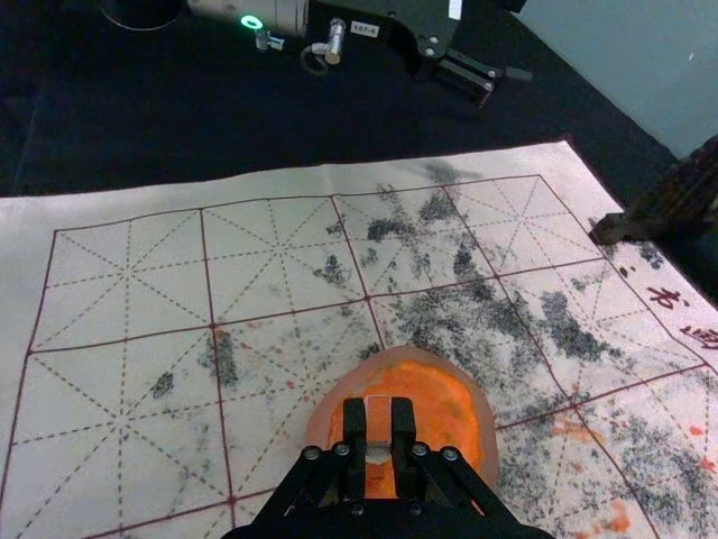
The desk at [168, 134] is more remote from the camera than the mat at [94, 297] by 10.5 cm.
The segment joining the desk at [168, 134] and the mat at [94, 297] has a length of 17.0 cm.
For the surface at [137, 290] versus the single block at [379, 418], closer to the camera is the single block at [379, 418].
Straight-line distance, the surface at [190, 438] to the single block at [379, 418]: 12.6 cm.
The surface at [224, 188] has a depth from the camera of 34.3 cm.
